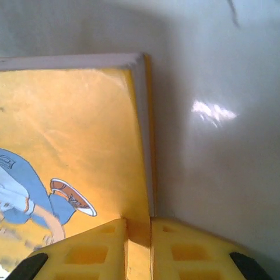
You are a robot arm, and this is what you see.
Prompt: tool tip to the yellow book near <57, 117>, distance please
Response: 5.6 cm

